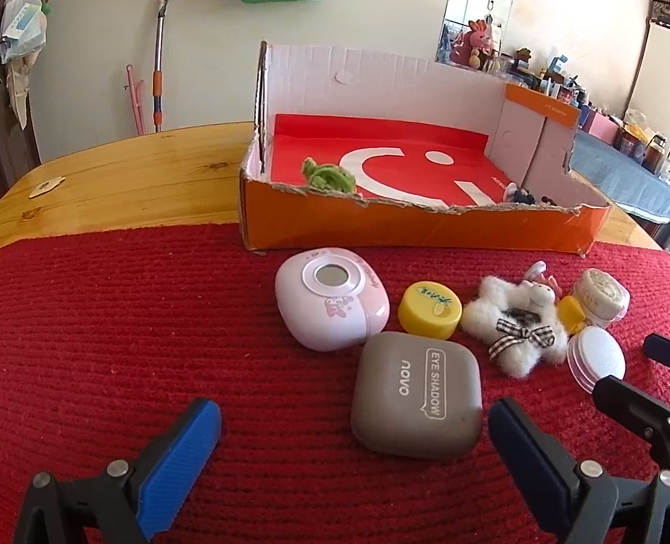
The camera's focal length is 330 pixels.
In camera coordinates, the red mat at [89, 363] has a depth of 11.8cm.
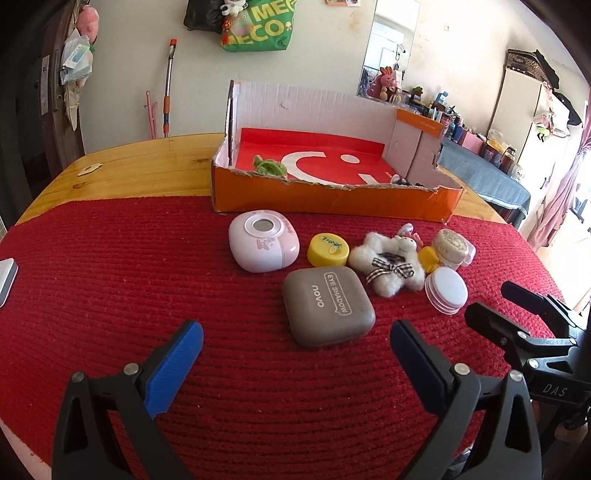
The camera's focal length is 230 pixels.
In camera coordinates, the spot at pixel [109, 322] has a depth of 10.5cm.
